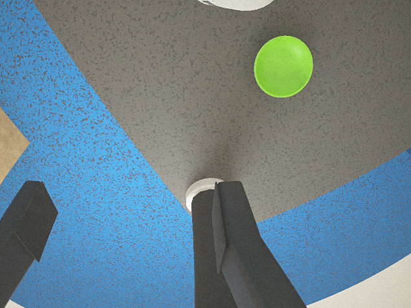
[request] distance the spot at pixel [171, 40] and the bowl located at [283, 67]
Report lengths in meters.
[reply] About 0.165 meters.
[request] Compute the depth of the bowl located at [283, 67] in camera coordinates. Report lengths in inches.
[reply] About 13.2 inches.
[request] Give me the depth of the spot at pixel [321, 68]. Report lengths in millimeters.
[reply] About 346 millimeters.
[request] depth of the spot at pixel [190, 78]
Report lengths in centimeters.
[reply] About 33.8 centimeters.
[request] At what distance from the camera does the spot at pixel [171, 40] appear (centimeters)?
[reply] About 30.2 centimeters.
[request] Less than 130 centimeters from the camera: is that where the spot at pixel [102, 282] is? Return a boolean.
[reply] False
